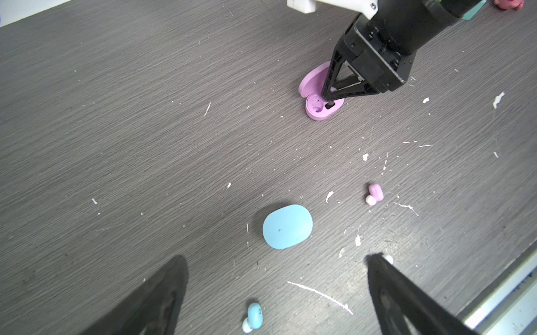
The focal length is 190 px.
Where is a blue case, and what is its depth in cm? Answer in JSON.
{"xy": [287, 226], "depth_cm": 21.0}
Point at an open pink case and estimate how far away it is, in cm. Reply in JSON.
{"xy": [317, 112], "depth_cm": 26.5}
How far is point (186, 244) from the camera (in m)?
0.23
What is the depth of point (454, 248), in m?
0.23
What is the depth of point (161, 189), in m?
0.25
